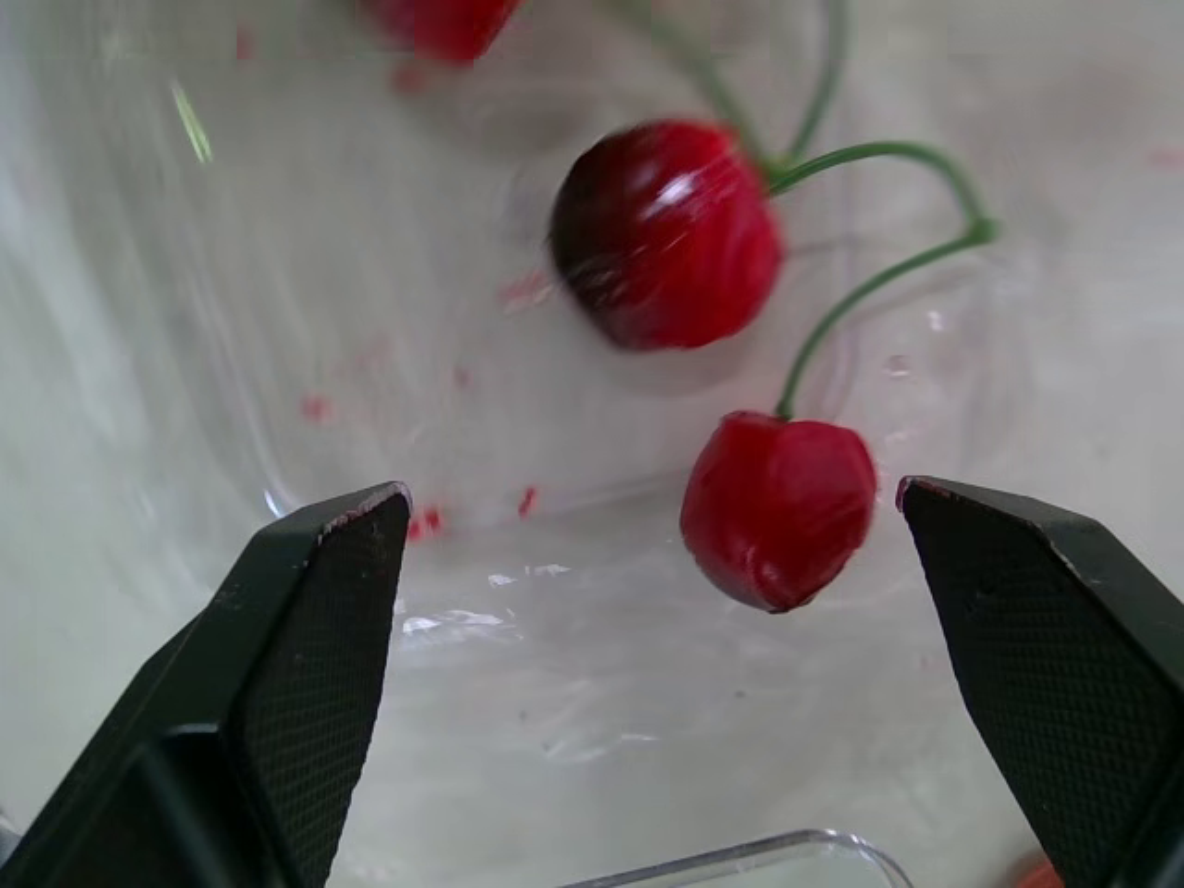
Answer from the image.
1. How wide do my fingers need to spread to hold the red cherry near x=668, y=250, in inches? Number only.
1.2
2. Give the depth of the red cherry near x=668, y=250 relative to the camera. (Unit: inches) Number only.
3.9
